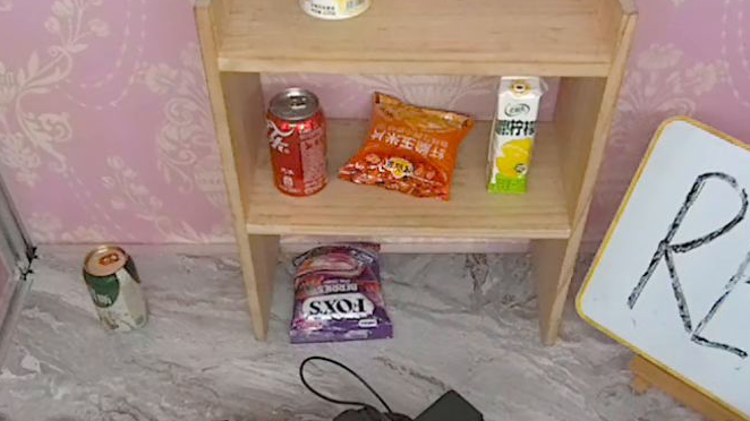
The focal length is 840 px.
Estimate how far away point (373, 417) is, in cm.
66.1
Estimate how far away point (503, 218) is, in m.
0.972
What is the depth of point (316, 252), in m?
1.184
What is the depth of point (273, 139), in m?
0.921
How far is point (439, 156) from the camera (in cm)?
98.6
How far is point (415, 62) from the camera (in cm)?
79.7
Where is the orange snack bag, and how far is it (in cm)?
(410, 147), 98.7 cm
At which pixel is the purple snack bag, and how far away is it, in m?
(339, 293), 1.128 m
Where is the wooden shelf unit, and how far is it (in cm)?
(570, 20), 84.2 cm
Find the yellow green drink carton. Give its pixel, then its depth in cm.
(519, 101), 89.5 cm
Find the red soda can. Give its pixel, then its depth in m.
(297, 123), 0.912 m
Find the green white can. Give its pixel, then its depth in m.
(114, 284), 1.057 m
